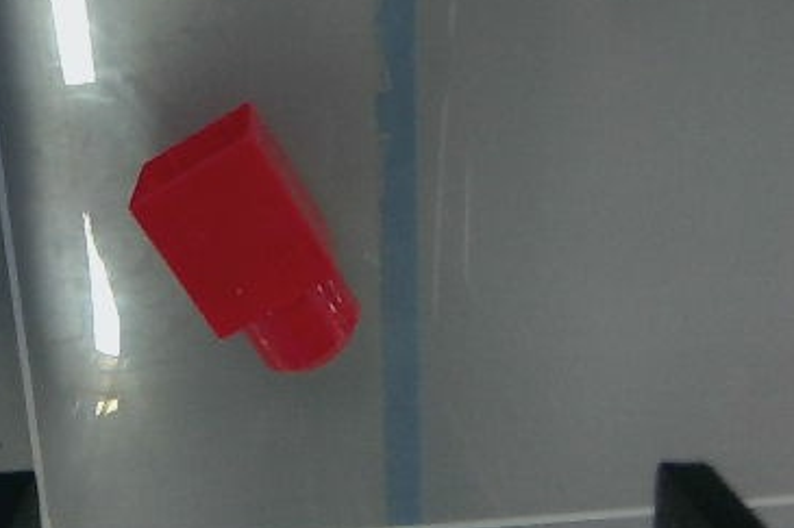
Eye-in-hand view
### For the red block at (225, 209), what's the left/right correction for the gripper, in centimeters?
I'd say 2.1cm to the left.

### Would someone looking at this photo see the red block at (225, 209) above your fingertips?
Yes.

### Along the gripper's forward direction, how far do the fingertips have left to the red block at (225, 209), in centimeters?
Roughly 5.4cm.

